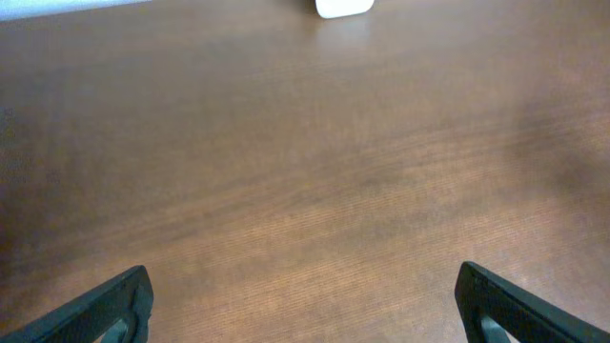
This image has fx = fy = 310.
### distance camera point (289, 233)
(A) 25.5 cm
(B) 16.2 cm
A

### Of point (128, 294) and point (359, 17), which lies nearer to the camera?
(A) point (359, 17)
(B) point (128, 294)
B

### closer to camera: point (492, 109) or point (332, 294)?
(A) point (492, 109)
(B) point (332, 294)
B

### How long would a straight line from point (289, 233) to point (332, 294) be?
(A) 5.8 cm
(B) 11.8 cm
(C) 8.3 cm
A

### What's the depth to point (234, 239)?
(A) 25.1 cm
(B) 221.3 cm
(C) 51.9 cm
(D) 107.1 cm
A

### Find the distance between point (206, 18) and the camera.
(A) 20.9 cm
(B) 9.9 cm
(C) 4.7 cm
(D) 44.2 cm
D

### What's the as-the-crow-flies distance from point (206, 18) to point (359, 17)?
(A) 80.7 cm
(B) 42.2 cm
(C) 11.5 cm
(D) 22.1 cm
D

